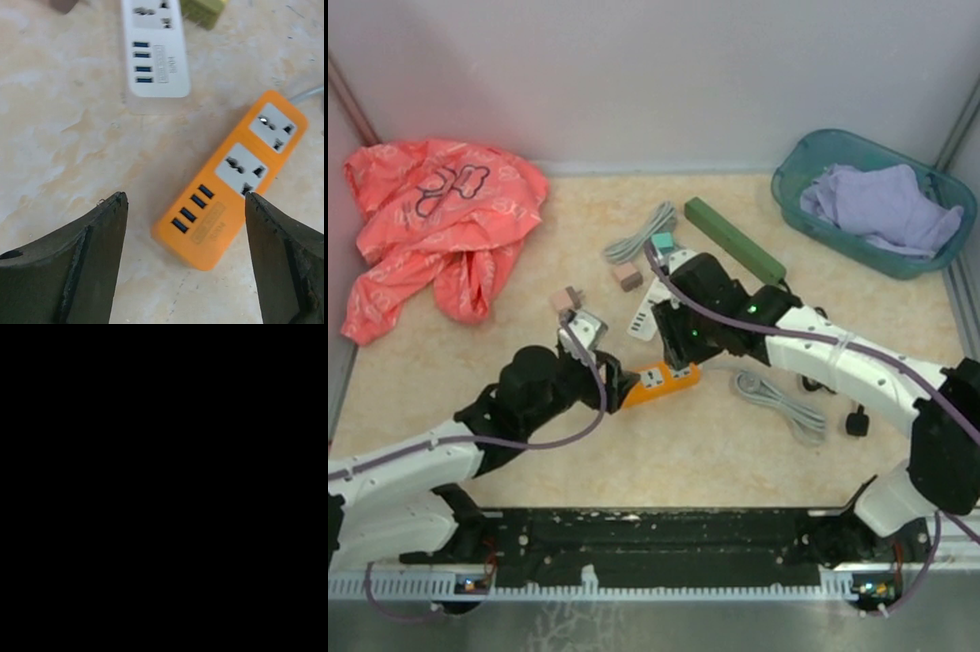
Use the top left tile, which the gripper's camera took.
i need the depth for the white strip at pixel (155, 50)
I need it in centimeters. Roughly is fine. 23 centimeters
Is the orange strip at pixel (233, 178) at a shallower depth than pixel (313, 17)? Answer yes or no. yes
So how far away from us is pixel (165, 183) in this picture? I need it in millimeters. 237 millimeters
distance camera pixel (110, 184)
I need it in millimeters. 228 millimeters
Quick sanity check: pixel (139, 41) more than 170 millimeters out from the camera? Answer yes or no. yes
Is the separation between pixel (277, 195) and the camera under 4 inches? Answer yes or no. no
